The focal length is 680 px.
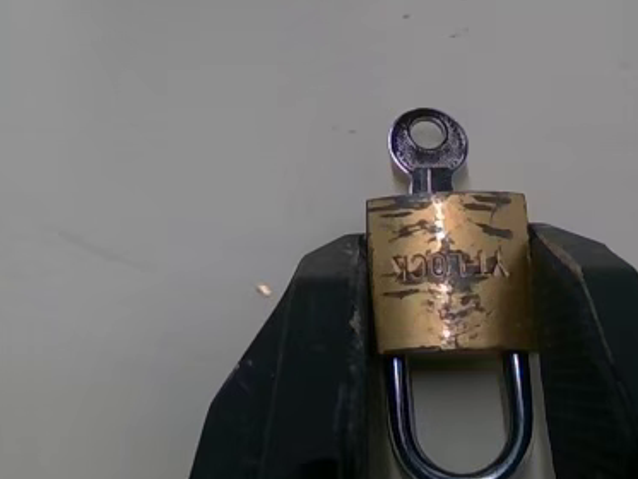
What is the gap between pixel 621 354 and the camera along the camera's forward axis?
0.217 ft

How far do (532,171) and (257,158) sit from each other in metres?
0.048

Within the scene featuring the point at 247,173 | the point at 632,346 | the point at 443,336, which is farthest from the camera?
the point at 247,173

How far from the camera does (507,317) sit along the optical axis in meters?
0.092

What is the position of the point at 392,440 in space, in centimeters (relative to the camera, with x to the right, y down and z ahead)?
(1.0, 2.7, 9.4)

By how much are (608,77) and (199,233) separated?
80 millimetres

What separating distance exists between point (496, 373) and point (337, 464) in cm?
4.4

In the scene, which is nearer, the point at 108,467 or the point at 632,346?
the point at 632,346

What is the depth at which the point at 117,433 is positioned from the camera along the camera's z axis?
4.01 inches

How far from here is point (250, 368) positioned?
0.073 m

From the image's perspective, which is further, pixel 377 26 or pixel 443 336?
pixel 377 26

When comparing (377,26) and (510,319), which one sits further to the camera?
(377,26)

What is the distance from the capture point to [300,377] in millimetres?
70

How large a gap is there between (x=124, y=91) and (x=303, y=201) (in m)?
0.038

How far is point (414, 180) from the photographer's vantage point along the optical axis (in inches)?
4.23

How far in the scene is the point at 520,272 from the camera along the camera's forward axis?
0.308ft

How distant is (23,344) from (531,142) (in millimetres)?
89

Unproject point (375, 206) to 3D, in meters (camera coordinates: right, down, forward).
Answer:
(0.009, -0.005, 0.099)

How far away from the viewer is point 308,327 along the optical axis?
74 millimetres

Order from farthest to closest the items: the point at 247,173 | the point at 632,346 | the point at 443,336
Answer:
1. the point at 247,173
2. the point at 443,336
3. the point at 632,346

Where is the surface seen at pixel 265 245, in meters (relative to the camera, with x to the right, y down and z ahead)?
(-0.008, 0.001, 0.110)

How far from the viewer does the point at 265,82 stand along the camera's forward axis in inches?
4.72
